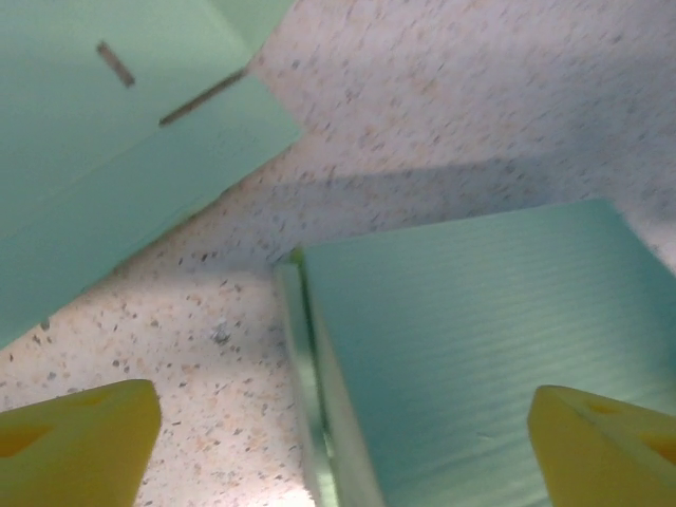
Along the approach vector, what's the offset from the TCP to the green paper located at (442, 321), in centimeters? 4.2 centimeters.
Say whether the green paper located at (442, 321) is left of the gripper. No.
